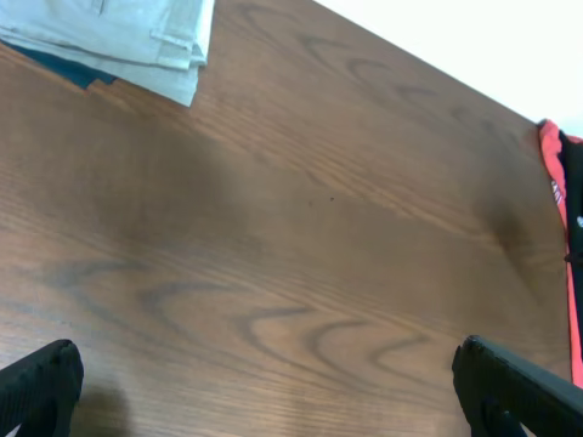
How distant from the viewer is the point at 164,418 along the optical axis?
15.75 inches

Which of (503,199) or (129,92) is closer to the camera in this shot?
(129,92)

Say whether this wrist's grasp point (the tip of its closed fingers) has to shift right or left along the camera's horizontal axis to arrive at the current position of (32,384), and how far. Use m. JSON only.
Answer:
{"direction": "left", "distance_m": 0.043}

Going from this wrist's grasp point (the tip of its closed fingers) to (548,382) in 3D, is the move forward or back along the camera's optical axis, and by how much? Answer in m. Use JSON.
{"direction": "back", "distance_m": 0.021}

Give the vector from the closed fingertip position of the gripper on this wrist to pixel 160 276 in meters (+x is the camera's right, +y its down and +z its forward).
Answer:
(-0.142, 0.032, 0.344)

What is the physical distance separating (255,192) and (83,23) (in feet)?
0.91

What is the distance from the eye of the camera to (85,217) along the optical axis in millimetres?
419

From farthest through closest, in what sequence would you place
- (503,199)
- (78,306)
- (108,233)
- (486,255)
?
(503,199) > (486,255) > (108,233) > (78,306)

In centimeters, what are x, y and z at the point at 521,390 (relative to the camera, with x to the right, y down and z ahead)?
(4.2, 3.2, 7.5)

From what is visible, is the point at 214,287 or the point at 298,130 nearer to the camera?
the point at 214,287

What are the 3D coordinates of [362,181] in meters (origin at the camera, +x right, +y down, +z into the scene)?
(0.109, -0.057, 0.621)

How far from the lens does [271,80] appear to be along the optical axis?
0.60m

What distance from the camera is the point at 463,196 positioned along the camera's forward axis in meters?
0.72

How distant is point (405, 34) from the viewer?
739 millimetres

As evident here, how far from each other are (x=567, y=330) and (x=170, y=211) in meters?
0.74

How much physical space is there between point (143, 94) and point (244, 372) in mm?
366

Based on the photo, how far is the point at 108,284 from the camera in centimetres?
41.1

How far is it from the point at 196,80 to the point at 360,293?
36.6 centimetres

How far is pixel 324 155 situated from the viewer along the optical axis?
0.60 meters

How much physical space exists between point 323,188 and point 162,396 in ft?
1.13

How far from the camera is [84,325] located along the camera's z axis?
1.278 feet

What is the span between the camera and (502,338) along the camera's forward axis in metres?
0.66

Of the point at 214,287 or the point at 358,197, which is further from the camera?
the point at 358,197

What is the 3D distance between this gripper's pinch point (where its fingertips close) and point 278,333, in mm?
405

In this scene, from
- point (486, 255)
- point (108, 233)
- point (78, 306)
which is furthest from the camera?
point (486, 255)

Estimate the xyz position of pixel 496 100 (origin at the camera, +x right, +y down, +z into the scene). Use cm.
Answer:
(43.0, -25.0, 85.3)

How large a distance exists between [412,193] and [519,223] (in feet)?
0.86
